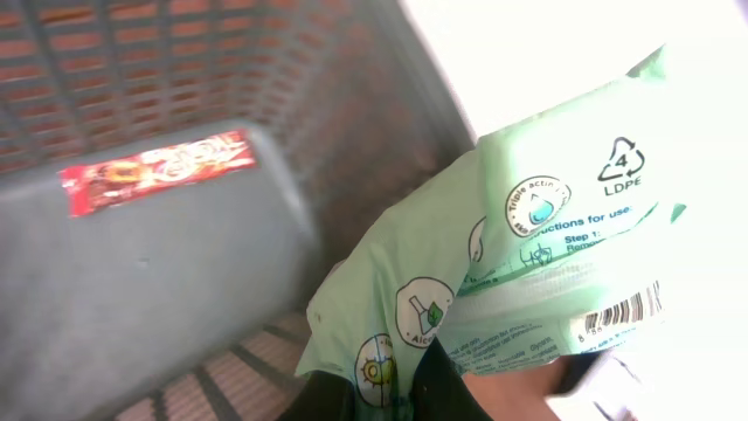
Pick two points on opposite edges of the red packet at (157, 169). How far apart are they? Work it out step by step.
True size ~ 4.3 cm
Edge pixels: (152, 150), (163, 189)
Size in the image = sqrt((163 - 152)**2 + (189 - 150)**2) = 41 px
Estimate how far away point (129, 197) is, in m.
0.37
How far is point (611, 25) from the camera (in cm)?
44.4
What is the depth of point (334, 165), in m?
0.39
